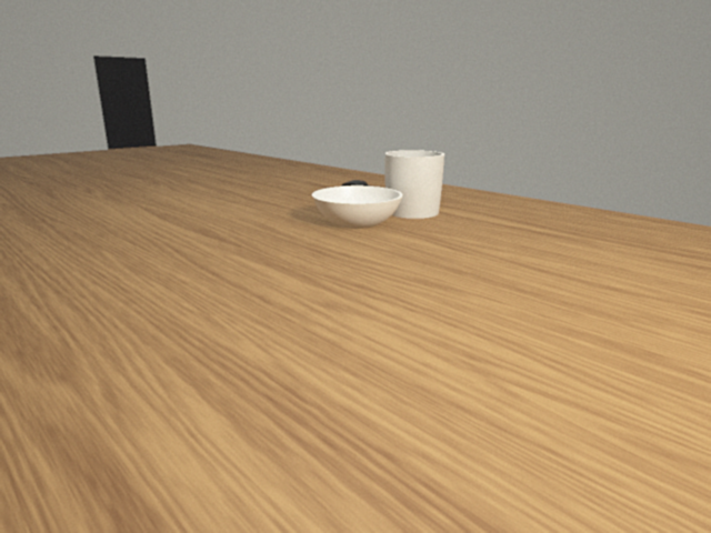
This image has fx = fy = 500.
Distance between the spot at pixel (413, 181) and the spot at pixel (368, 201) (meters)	0.071
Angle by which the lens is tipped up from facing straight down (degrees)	71
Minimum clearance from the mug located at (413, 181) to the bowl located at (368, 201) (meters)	0.007
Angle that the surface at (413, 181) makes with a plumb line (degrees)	2
